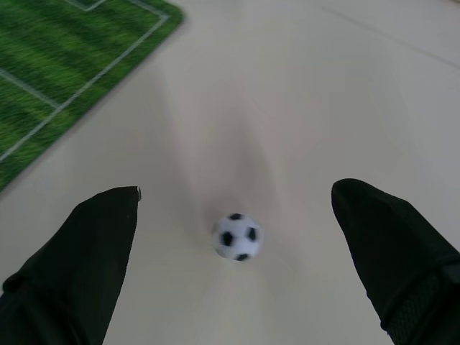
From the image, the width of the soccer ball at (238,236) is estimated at 2.2 cm.
